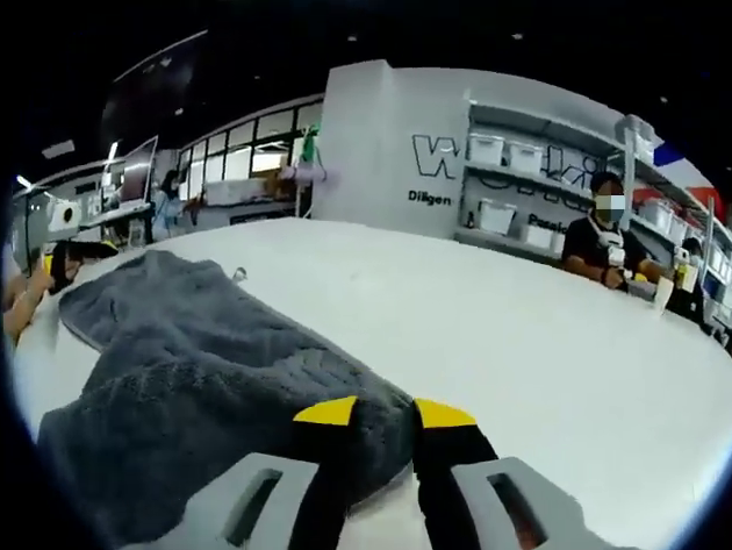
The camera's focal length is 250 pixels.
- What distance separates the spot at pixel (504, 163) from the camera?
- 1.60 m
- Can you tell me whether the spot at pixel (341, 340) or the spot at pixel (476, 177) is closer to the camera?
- the spot at pixel (341, 340)
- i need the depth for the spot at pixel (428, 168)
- 2.36 m
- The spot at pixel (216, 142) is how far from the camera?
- 4.37 m
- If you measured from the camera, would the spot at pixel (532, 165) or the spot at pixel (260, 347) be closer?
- the spot at pixel (260, 347)
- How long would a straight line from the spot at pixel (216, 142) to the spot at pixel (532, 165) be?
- 6.06 m
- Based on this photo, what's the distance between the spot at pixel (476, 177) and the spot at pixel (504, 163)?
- 0.56 m
